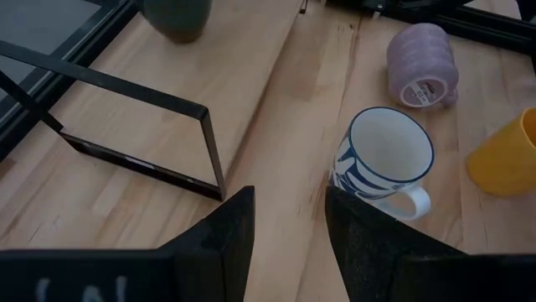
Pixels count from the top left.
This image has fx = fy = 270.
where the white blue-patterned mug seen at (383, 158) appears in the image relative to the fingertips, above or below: Above.
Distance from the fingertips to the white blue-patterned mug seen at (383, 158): 17.7 cm.
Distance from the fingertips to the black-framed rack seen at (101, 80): 15.6 cm.
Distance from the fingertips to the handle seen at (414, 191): 18.8 cm.
